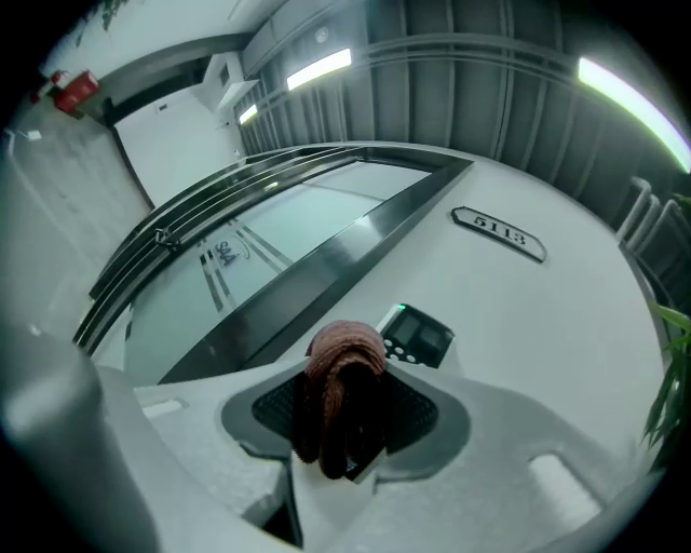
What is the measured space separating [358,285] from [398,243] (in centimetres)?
13.0

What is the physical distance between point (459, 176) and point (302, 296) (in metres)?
0.742

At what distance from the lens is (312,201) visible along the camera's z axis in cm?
64.8

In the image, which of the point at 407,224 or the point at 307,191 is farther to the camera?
the point at 307,191

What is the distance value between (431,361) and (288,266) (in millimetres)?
351

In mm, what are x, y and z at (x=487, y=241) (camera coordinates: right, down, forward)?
(315, -78, 296)

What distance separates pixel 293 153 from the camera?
5.069ft

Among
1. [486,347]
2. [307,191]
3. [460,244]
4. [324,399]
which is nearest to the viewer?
[324,399]

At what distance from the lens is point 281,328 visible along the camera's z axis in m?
0.181

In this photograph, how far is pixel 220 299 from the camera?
1.124 ft

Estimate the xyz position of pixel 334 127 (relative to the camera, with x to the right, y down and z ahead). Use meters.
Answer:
(-0.197, -2.254, 1.972)

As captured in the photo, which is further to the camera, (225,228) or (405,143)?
(405,143)

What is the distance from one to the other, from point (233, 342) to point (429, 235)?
39.2cm

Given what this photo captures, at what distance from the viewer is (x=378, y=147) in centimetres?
108.9

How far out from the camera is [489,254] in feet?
0.883

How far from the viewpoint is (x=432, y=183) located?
1.452 feet

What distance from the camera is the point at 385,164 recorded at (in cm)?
99.8

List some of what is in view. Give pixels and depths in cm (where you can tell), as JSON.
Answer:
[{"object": "cloth", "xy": [342, 362], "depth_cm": 7.4}, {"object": "number plate", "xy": [499, 233]}]
